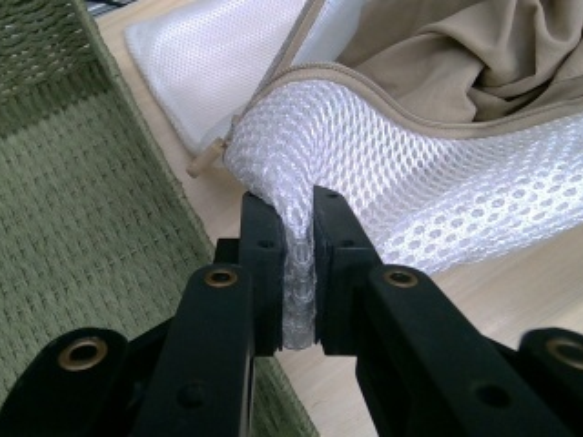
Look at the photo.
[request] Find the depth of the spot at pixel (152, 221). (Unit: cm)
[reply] ~34 cm
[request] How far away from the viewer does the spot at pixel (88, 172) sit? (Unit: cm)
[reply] ~34 cm
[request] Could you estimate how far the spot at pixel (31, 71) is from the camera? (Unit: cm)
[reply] ~34 cm
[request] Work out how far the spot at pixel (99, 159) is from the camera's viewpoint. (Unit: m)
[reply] ~0.35 m
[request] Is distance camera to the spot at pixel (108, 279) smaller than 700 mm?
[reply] yes
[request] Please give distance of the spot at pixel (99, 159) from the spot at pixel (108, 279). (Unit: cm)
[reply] ~11 cm
